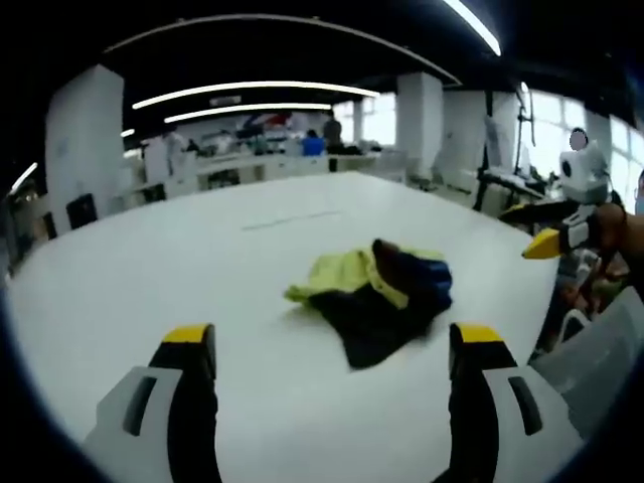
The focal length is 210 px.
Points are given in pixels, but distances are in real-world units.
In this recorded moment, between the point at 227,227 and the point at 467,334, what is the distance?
551mm

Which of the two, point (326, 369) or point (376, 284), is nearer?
point (326, 369)

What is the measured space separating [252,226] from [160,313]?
0.326 meters

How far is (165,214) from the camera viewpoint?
63.5 cm

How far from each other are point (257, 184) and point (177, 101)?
5695 mm

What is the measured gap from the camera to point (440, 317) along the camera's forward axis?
0.241 meters

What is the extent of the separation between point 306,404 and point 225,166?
8.338 ft

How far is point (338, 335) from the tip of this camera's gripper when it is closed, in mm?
122

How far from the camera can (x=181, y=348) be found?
69mm

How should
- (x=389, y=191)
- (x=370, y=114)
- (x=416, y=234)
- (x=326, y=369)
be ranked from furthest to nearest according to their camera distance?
1. (x=370, y=114)
2. (x=389, y=191)
3. (x=416, y=234)
4. (x=326, y=369)

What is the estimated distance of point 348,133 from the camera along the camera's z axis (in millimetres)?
5665

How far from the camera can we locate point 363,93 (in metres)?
4.791

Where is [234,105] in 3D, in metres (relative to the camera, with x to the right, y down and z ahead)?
(-2.727, -3.757, 4.859)

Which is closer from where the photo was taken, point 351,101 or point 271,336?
point 271,336

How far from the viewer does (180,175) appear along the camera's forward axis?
1.787m

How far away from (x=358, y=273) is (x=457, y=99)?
17.187 feet

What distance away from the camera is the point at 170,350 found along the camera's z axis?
0.065 metres

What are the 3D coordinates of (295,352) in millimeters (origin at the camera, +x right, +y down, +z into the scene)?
(-37, 126, 205)

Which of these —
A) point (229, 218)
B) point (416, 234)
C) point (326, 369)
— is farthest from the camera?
point (229, 218)

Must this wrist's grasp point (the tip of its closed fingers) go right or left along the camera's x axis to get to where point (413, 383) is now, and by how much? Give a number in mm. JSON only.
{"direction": "right", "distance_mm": 85}

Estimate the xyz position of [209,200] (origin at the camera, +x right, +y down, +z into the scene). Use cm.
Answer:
(-49.9, -14.7, 78.1)

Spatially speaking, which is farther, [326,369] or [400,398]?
[326,369]

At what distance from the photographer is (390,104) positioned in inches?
172.80

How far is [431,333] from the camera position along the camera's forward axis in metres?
0.219

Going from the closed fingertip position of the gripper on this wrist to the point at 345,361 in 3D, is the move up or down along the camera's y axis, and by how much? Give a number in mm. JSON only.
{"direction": "down", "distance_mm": 80}

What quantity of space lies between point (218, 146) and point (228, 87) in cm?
173.0

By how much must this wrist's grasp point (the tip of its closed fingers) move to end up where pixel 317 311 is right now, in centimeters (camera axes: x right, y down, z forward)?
(-1.3, 4.6, 13.8)
